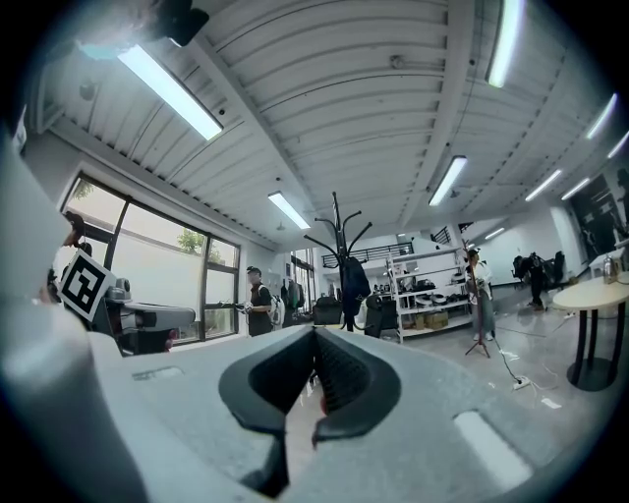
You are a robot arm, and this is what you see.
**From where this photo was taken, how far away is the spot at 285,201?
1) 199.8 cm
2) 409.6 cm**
1) 199.8 cm

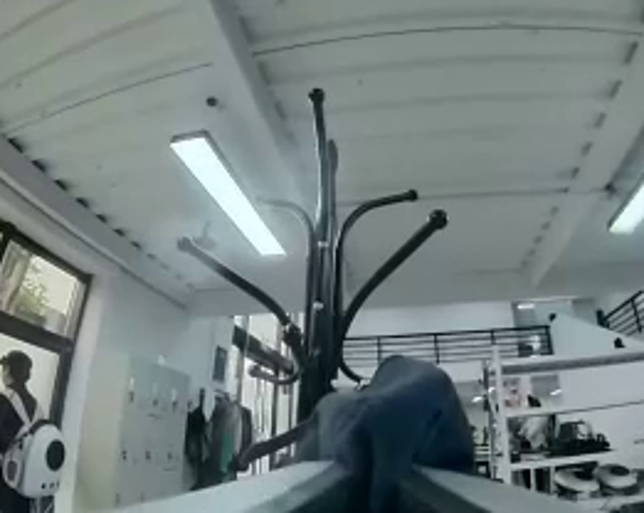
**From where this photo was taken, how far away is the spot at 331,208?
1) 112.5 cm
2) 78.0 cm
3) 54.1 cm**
3) 54.1 cm

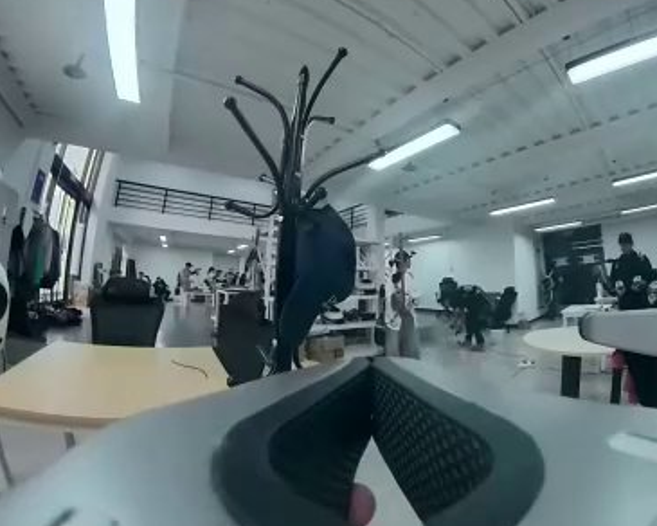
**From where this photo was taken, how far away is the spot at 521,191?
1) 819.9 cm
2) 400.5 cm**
2) 400.5 cm

